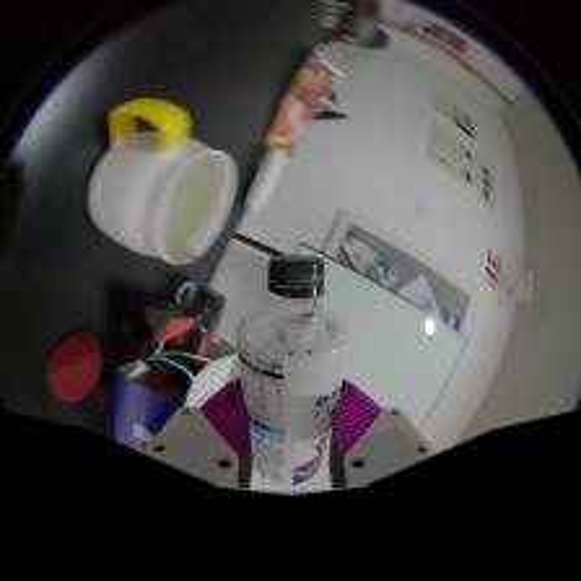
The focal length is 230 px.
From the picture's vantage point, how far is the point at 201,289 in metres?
0.351

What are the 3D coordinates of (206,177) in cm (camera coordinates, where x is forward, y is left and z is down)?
(14.5, 6.3, -8.3)

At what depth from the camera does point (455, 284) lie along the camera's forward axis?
3.737 feet

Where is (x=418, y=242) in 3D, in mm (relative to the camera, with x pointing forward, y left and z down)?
(1164, -753, -278)

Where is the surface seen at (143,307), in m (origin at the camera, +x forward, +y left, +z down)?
(0.200, 0.153, 0.018)

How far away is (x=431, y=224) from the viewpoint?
45.75 inches

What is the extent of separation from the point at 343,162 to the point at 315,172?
19.7 centimetres

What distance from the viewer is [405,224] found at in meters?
1.168

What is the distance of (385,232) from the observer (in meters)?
1.147

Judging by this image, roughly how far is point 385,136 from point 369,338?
1338 millimetres

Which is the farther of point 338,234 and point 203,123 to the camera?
point 338,234

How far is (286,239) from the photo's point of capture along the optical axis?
1180mm

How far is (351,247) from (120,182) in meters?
1.154

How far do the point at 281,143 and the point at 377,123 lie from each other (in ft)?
4.355

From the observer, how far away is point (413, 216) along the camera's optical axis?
45.92 inches

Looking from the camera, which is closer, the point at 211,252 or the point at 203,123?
the point at 203,123

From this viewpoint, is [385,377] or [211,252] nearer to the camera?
[211,252]

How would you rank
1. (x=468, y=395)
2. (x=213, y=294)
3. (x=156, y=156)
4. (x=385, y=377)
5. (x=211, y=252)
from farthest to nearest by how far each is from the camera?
(x=468, y=395) > (x=385, y=377) > (x=211, y=252) > (x=213, y=294) > (x=156, y=156)

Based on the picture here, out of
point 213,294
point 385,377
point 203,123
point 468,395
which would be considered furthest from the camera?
point 468,395

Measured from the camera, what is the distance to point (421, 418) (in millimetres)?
809

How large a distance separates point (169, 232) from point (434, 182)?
63.21 inches

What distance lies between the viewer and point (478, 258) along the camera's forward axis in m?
1.148

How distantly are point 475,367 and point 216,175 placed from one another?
6.049 ft
